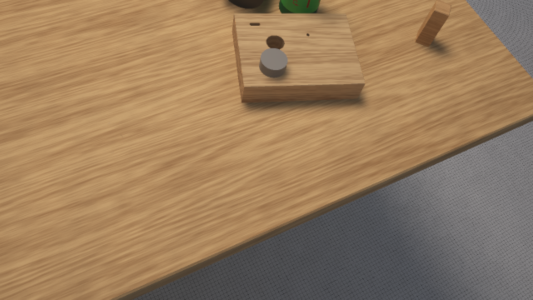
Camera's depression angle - 61 degrees
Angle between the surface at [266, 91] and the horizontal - 90 degrees
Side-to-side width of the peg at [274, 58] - 31 millimeters
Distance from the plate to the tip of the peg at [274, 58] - 14 millimeters
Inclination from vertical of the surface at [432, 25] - 0 degrees
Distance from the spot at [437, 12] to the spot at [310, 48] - 167 millimeters
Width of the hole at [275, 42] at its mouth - 22 millimeters
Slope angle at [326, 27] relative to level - 0 degrees
